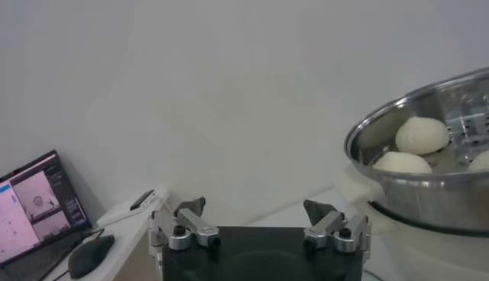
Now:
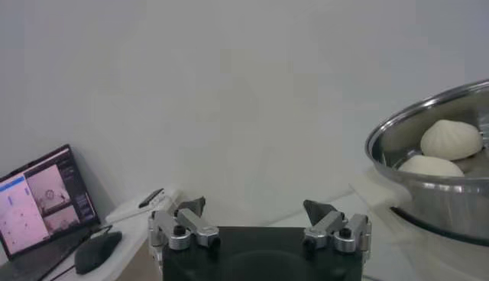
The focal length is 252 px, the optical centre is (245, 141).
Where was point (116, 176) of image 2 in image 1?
[105, 180]
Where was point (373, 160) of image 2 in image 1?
[351, 159]
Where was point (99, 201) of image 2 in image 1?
[89, 205]
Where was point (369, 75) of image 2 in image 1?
[349, 74]
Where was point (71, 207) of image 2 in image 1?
[61, 212]
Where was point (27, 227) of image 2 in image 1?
[16, 234]
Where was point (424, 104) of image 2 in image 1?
[396, 103]
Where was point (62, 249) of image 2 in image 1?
[54, 255]
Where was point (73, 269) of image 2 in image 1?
[67, 274]
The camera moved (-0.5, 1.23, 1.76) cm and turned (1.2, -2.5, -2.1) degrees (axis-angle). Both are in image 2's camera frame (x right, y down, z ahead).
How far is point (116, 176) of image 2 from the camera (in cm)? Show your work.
Same point in image 1: (105, 180)
Lens distortion: small
Corrected for the turn = (105, 180) rotated by (-1.2, 2.5, 2.1) degrees = (117, 180)
Parallax in y = 180 - 176 = 4 px, too small to triangulate
Depth by eye ≈ 74.8 cm
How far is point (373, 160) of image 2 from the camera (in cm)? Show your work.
Same point in image 1: (351, 159)
Lens distortion: small
Corrected for the turn = (351, 159) rotated by (-1.2, 2.5, 2.1) degrees = (364, 169)
Parallax in x = 364 - 373 = -9 px, too small to triangulate
Depth by eye ≈ 32.8 cm
